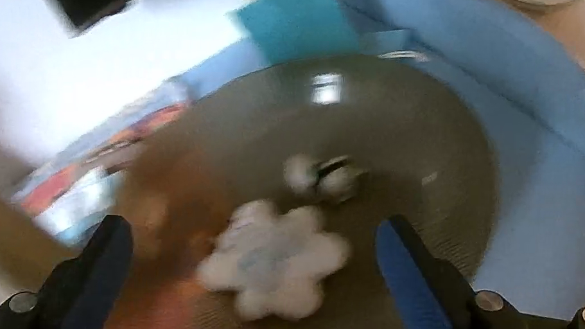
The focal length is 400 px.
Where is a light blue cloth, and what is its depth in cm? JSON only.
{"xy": [295, 21], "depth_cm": 40.5}
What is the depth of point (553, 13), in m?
0.60
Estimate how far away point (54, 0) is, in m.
0.39
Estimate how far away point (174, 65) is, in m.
0.59
